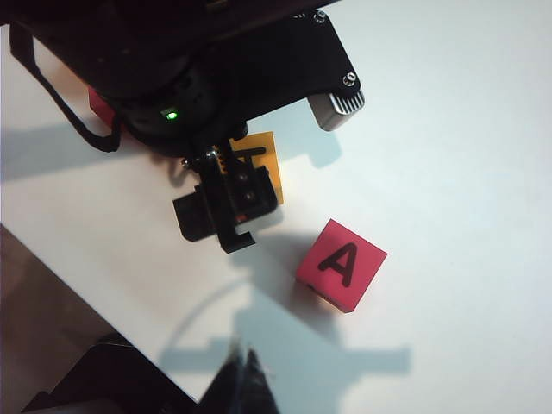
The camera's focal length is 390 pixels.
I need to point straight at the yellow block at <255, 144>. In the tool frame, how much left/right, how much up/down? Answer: Left: 17 mm, down: 43 mm
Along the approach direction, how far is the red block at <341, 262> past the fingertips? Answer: Around 166 mm
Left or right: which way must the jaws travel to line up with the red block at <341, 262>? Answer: Right
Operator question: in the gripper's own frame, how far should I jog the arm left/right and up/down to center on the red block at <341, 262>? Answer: Right: 51 mm, down: 108 mm
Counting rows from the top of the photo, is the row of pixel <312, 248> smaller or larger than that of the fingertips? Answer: Smaller
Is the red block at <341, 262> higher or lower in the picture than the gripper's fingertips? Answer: Higher
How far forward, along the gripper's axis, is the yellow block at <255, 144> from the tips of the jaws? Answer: Around 237 mm
